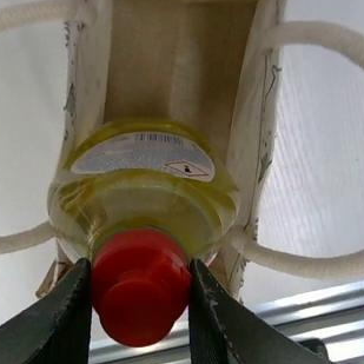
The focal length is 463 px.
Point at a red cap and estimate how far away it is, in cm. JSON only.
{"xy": [135, 289], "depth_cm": 12.8}
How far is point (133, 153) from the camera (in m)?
0.192
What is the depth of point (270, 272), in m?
0.439
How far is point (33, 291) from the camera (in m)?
0.457
